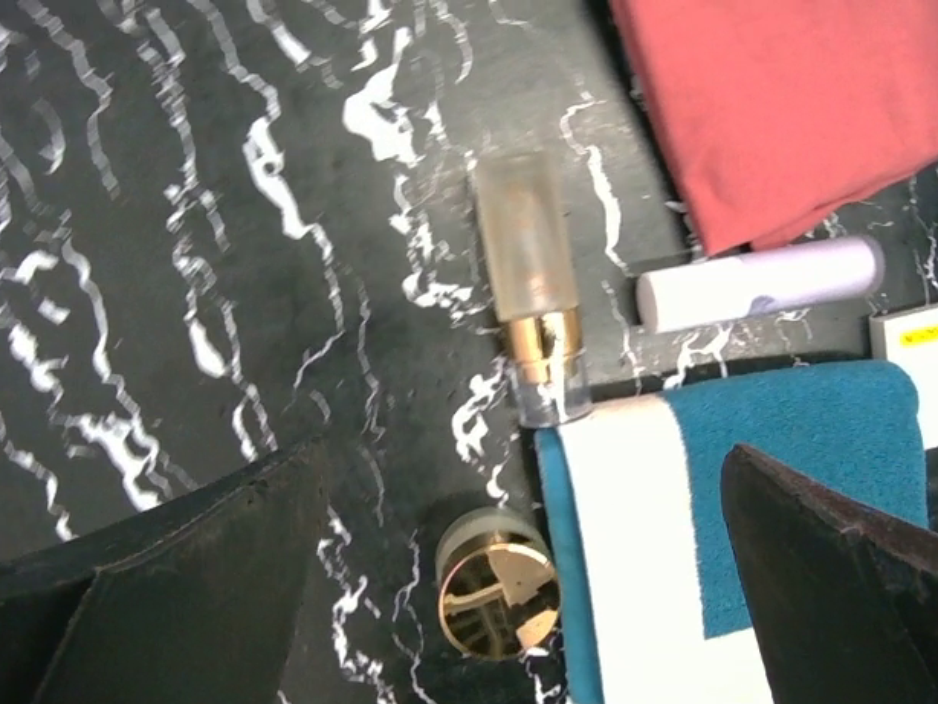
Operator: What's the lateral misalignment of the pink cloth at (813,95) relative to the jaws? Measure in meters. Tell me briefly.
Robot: 0.134 m right.
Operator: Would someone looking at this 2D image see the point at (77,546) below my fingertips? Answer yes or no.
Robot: Yes.
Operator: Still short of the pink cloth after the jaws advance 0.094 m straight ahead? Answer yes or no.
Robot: yes
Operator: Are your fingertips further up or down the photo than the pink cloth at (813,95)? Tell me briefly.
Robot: The fingertips are further down in the photo.
